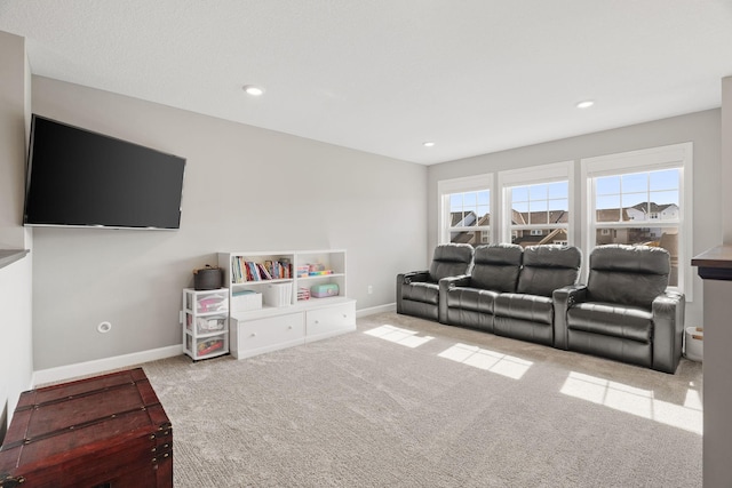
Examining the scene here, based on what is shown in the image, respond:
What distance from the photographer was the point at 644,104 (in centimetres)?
344

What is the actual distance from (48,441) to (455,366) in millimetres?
2774

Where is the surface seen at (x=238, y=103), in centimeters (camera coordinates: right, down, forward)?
(-122, -135, 339)

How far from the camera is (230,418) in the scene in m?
2.29

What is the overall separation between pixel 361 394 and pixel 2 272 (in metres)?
2.18

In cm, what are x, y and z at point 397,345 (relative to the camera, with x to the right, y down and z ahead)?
(34, 109, 379)

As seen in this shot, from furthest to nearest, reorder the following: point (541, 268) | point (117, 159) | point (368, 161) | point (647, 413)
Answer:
point (368, 161) > point (541, 268) > point (117, 159) > point (647, 413)

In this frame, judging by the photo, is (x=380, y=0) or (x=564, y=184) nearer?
(x=380, y=0)

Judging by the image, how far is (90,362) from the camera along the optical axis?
3041 millimetres

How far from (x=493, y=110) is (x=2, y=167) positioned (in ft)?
13.0

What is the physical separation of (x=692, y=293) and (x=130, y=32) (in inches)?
214

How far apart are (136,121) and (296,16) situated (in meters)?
2.06

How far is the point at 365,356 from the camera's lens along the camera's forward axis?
348cm

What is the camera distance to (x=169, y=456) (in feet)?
4.49

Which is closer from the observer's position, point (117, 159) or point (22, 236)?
point (22, 236)

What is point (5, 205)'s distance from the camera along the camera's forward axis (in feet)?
7.63

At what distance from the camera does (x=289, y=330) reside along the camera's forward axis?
12.5ft

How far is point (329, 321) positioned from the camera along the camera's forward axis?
419cm

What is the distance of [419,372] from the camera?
3051 millimetres

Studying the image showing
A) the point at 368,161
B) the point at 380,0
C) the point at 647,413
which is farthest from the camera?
the point at 368,161

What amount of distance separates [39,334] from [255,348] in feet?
5.56

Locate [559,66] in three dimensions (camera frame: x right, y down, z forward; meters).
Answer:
(1.48, -1.35, 2.70)

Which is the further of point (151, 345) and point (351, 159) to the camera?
point (351, 159)
